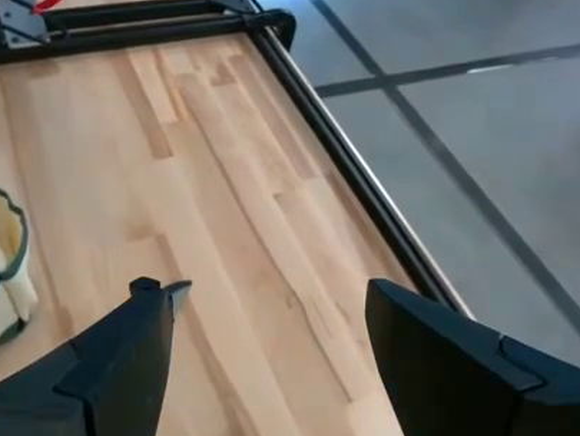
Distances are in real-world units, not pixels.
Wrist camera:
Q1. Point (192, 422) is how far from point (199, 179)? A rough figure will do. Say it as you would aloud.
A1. Twenty-five centimetres

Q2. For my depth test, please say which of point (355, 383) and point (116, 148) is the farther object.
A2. Point (116, 148)

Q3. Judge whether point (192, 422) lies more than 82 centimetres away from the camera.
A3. Nope

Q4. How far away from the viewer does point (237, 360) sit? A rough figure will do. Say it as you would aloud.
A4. Forty-one centimetres

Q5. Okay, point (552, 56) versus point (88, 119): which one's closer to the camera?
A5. Point (88, 119)

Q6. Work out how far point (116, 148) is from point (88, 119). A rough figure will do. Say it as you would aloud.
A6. Six centimetres

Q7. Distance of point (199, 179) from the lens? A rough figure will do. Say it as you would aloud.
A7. Fifty-two centimetres

